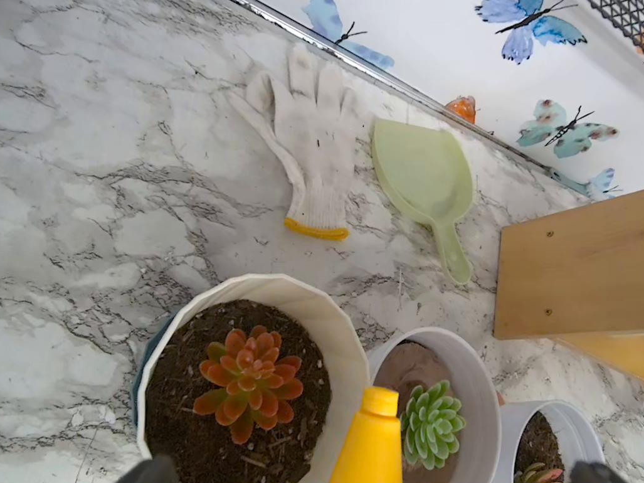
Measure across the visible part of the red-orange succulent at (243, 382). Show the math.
True span ≈ 6.0 cm
Edge pixels: (200, 367), (292, 400)
Span in the image = √((292 − 200)² + (400 − 367)²) = 98 px
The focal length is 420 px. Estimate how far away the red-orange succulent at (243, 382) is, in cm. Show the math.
Depth = focal length × true span / span in the image = 420 × 6.0 / 98 = 25.7 cm
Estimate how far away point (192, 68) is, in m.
0.41
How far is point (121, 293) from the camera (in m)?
0.33
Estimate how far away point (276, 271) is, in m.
0.40
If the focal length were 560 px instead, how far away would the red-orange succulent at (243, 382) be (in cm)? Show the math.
Depth = focal length × true span / span in the image = 560 × 6.0 / 98 = 34.3 cm
